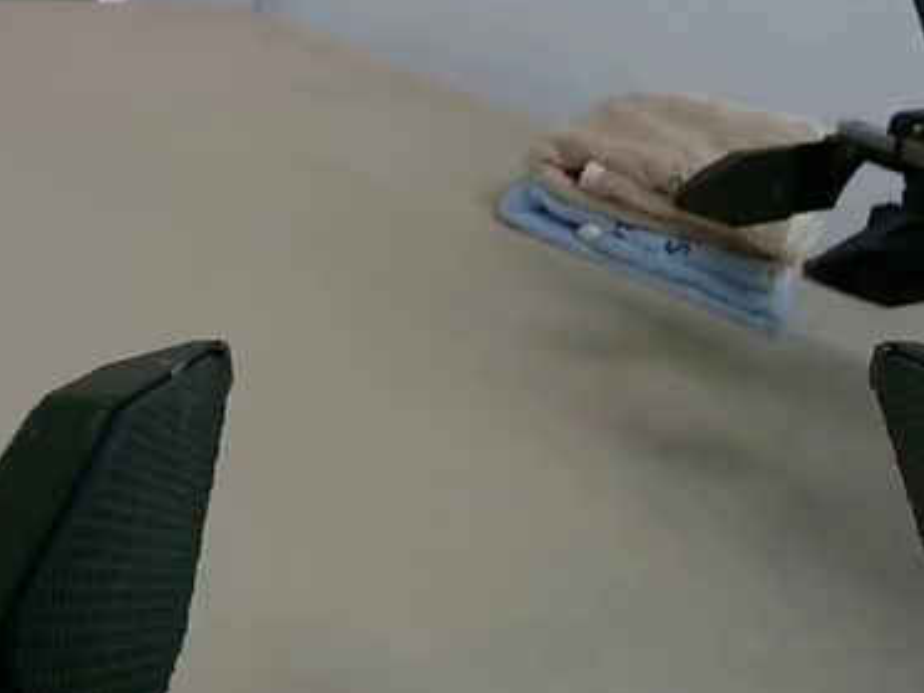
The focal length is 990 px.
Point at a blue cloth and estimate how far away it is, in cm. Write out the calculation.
Pixel: (743, 289)
Opposite edges: (499, 204), (791, 304)
Span in pixels = sqrt((791 - 499)^2 + (304 - 204)^2) = 309 px
Physical span: about 16.0 cm
Depth = focal length * physical span / span in pixels = 990 * 16.0 / 309 = 51.3 cm
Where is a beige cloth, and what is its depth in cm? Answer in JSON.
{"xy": [624, 160], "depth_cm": 54.3}
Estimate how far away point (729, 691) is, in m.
0.241
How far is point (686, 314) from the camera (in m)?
0.470
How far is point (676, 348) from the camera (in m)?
0.426
